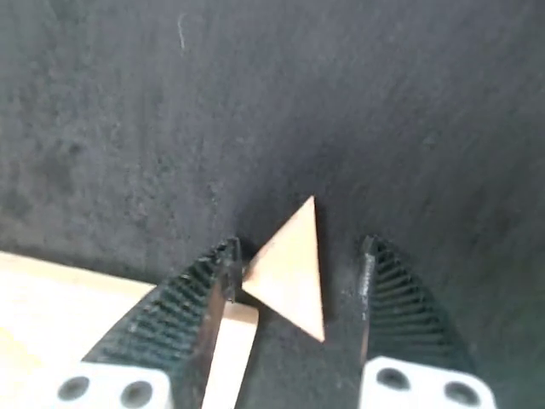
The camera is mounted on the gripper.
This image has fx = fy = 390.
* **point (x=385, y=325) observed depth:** 0.089 metres
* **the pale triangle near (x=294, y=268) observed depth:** 0.120 metres
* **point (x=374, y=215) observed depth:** 0.117 metres
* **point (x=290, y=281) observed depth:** 0.121 metres
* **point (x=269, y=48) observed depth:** 0.099 metres
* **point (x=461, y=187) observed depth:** 0.111 metres
